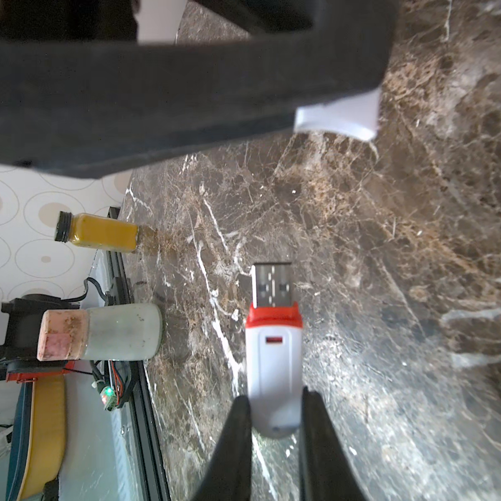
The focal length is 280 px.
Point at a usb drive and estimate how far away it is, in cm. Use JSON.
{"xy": [274, 324], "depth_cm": 8.5}
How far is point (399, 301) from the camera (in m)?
0.143
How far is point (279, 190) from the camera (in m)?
0.222
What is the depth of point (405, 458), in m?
0.131
